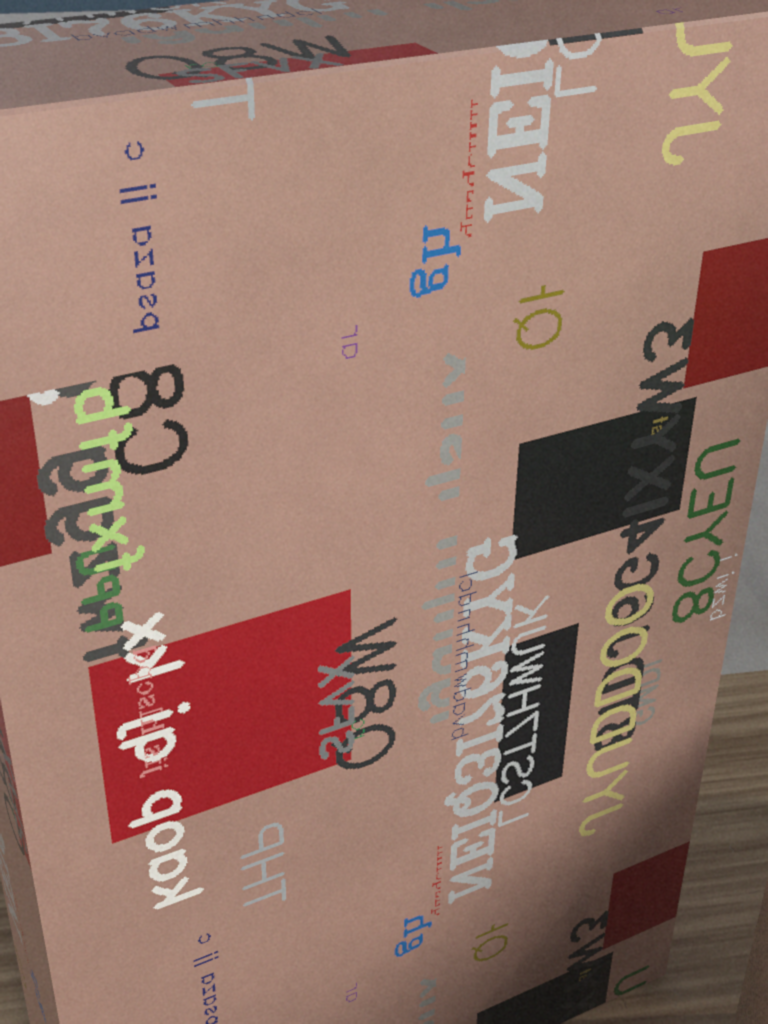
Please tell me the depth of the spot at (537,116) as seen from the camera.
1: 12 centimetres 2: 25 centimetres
2: 25 centimetres
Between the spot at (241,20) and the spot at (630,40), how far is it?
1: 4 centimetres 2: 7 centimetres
2: 7 centimetres
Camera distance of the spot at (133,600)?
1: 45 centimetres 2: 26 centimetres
2: 26 centimetres
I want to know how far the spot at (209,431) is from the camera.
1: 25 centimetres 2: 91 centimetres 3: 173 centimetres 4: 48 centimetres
1: 25 centimetres
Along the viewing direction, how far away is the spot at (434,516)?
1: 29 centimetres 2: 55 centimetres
1: 29 centimetres
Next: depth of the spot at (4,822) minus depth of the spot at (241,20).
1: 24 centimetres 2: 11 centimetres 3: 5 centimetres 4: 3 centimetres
3: 5 centimetres
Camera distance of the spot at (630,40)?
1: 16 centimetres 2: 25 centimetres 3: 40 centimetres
2: 25 centimetres
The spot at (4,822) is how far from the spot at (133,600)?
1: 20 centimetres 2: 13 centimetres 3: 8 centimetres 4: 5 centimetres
3: 8 centimetres
